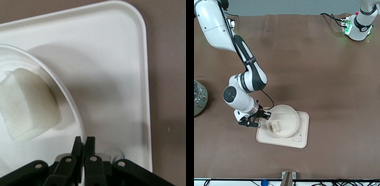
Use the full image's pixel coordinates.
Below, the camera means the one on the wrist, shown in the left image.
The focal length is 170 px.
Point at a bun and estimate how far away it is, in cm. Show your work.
Position in the image: (25, 108)
Endpoints: (11, 71), (40, 134)
Apparent size = √((40 − 11)² + (134 − 71)²) = 69 px
Physical size ≈ 7.3 cm
Distance from the camera = focal length × physical size ÷ apparent size = 170 × 7.3 ÷ 69 = 18.0 cm
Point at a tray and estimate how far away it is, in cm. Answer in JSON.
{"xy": [108, 52], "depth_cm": 18.5}
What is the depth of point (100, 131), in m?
0.197
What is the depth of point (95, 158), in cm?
11.7
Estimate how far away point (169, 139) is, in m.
0.177
